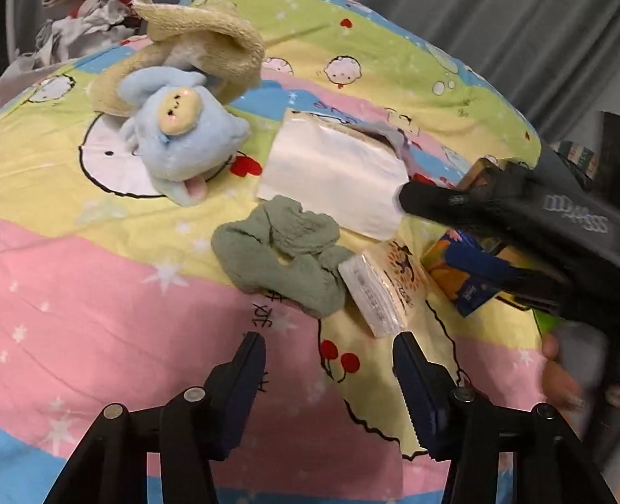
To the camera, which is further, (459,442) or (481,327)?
(481,327)

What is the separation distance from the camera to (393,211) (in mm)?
229

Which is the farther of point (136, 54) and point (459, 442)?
point (136, 54)

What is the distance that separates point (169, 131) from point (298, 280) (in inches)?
4.38

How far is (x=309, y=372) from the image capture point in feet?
0.495

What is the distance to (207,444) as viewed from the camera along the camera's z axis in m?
0.063

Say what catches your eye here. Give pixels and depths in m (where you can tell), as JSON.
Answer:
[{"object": "small tissue pack", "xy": [385, 289], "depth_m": 0.156}, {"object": "cartoon-print bedsheet", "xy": [72, 279]}, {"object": "blue plush toy", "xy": [181, 137], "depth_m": 0.145}, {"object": "green cloth", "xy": [281, 256], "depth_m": 0.179}, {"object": "large white tissue pack", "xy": [333, 175], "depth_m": 0.213}, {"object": "beige towel", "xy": [200, 42], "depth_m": 0.136}]

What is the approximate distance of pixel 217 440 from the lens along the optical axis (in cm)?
6.3

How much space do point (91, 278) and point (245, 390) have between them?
11.7cm

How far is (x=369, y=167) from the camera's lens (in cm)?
22.5

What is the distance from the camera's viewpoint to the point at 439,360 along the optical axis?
19.1cm

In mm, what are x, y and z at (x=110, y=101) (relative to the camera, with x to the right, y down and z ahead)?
(-160, -120, 170)

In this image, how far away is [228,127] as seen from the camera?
0.167m

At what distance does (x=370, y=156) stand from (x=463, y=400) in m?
0.208

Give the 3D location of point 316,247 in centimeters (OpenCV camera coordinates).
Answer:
(0.4, -0.3, 18.3)

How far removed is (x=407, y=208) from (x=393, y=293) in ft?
0.160

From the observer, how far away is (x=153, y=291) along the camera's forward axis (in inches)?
5.84

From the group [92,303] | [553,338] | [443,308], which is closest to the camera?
[553,338]
